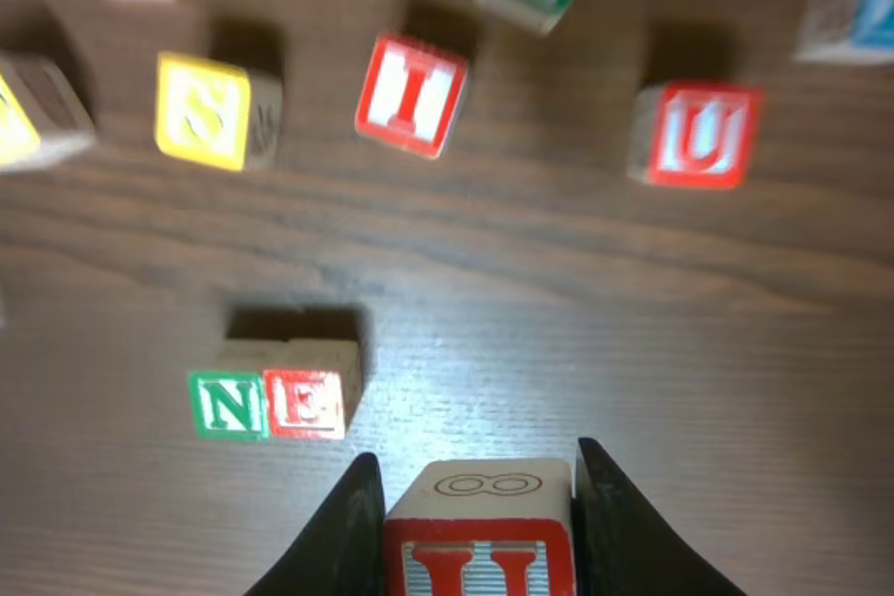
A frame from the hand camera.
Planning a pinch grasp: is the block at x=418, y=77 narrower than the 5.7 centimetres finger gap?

Yes

